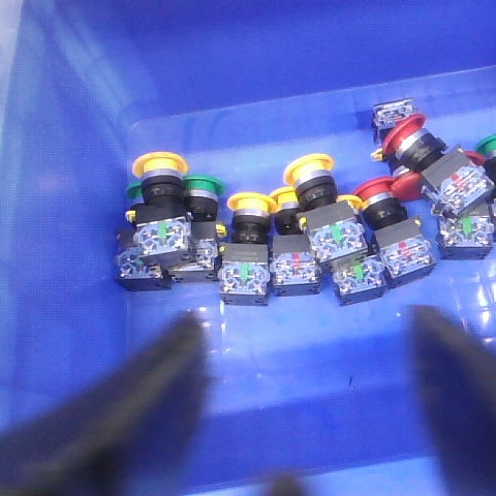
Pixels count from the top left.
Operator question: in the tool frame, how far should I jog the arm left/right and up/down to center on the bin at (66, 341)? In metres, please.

0.13 left; 0.08 down

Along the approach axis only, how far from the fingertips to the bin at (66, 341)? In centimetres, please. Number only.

14

